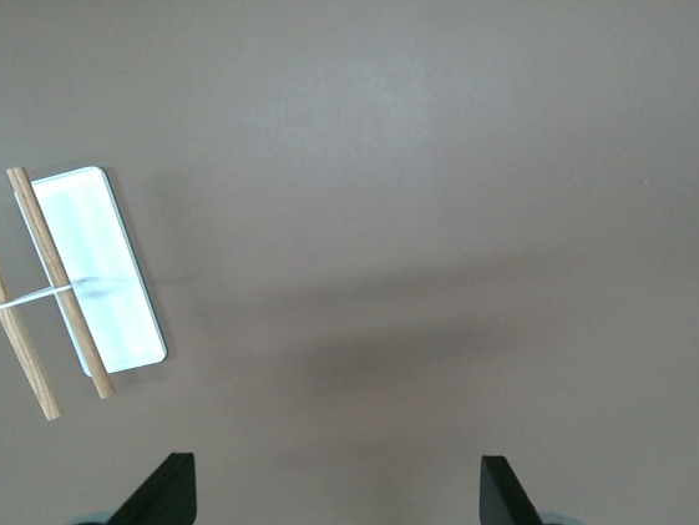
| the spot at pixel <266, 134> distance from lens | 53.4 centimetres. |
| sensor-to-spot at pixel <202, 71> distance | 52.5 centimetres. |
| more distant: the spot at pixel <653, 72> or the spot at pixel <460, 448> | The spot at pixel <460, 448>. |
| the spot at pixel <277, 191> depth | 54.6 centimetres. |
